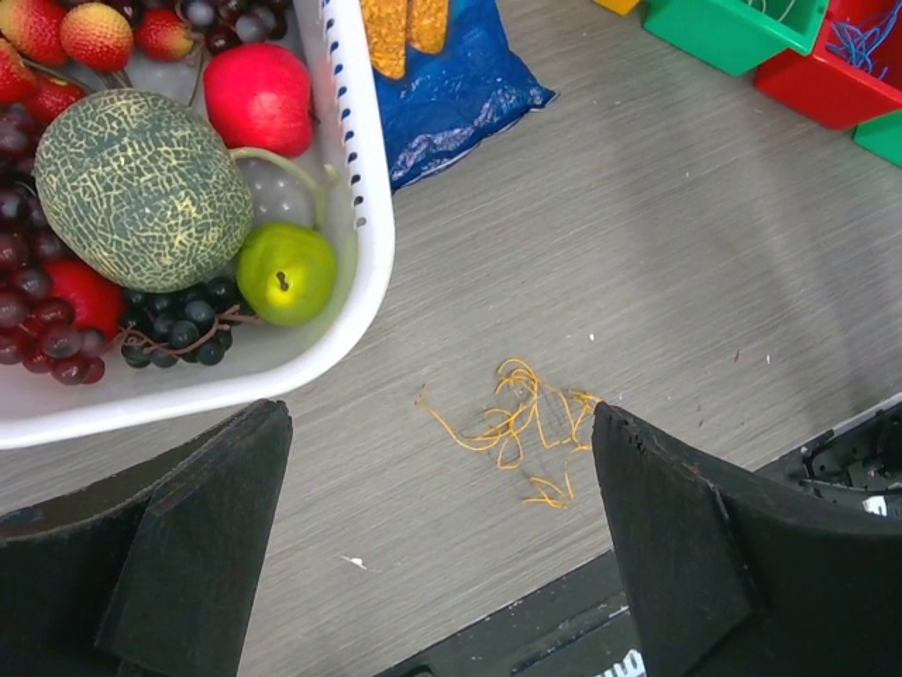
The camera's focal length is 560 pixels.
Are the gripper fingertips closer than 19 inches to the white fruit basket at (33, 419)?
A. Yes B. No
A.
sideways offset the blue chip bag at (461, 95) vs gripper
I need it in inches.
Right by 0.5 inches.
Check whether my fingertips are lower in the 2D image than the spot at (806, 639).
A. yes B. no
B.
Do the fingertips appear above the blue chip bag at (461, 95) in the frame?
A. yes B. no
B.
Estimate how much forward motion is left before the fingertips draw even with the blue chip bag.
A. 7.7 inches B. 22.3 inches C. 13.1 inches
C.
